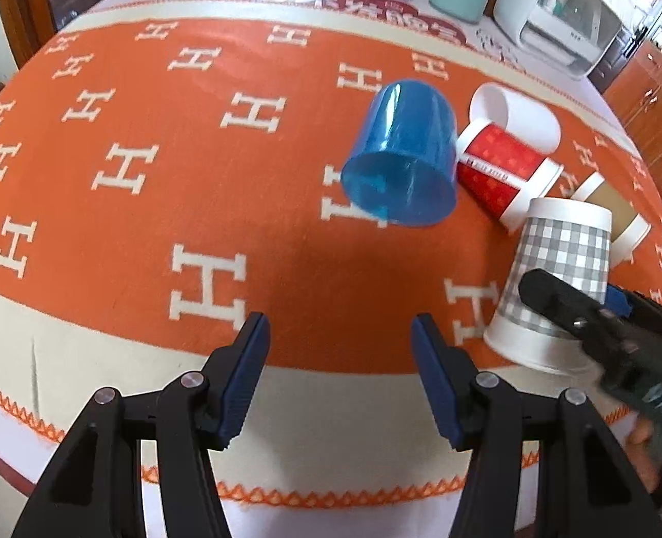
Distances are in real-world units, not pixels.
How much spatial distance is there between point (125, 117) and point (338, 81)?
0.21 m

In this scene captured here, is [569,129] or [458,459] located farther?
[569,129]

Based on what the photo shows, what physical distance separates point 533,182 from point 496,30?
600 millimetres

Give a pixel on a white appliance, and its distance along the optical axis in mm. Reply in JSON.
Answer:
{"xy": [560, 14], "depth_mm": 349}

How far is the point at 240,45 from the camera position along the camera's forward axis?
27.5 cm

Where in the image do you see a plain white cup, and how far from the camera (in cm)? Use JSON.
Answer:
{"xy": [514, 117], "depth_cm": 23.2}

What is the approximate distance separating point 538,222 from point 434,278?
0.09 metres

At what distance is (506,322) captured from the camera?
149 millimetres

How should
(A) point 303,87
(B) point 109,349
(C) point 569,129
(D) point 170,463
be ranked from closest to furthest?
(D) point 170,463
(B) point 109,349
(A) point 303,87
(C) point 569,129

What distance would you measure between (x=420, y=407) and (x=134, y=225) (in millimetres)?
217

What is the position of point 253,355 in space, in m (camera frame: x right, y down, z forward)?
(-0.025, 0.029, 0.099)

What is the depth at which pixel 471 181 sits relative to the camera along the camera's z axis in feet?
0.74

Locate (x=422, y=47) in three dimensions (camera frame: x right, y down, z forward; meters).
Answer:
(0.127, -0.305, 0.345)

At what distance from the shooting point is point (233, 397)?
3.07 inches

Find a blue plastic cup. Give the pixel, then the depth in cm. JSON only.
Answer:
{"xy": [401, 158], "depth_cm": 17.2}

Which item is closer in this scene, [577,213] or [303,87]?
[577,213]

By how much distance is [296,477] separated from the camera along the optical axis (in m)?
0.15

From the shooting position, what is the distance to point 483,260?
224 mm

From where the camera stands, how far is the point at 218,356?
91 millimetres

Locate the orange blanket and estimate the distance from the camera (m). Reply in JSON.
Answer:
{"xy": [226, 199], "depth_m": 0.202}

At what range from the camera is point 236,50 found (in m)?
0.27

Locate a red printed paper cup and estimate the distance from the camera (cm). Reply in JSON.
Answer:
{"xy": [498, 168], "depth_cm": 20.0}
